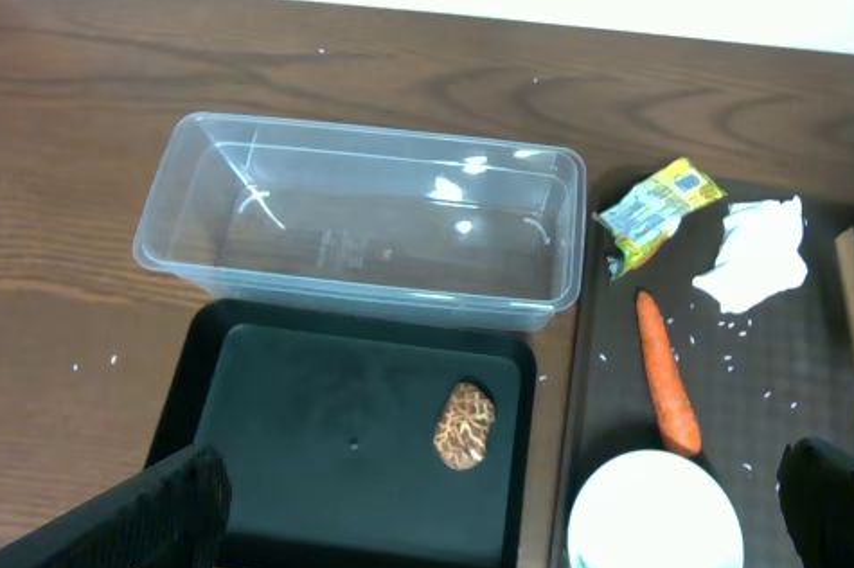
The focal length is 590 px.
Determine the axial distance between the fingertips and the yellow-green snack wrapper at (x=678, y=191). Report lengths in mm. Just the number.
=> 413
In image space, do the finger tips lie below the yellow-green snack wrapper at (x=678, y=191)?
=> yes
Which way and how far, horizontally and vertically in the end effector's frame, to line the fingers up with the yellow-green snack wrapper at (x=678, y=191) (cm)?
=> 15.0 to the right; 9.3 down
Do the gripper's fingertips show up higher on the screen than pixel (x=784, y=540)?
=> yes
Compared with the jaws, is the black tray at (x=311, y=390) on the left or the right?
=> left
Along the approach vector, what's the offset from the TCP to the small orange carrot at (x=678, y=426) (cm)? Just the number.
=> 27.3
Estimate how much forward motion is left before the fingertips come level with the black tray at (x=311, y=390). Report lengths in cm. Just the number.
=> 30.5
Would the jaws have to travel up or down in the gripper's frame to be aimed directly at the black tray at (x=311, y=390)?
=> down
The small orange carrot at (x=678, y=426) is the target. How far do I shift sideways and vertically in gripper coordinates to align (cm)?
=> 13.1 to the right; 23.3 down
